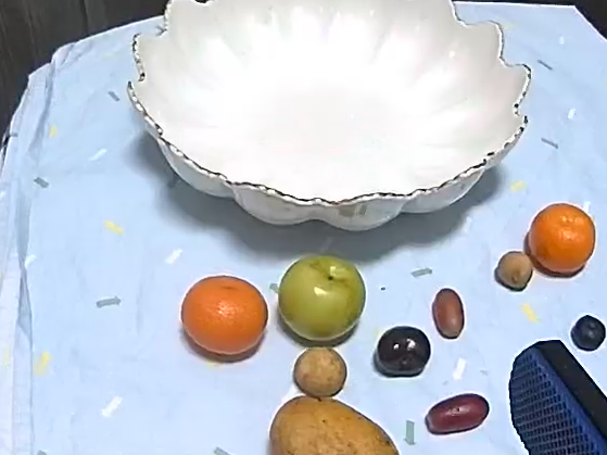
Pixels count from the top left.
- Name the side of the green apple where the brown-red date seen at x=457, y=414 is, left or right.
- Right.
- If a detector's box slid from the green apple onto the brown-red date by mistake, did it slide left or right?
- Right.
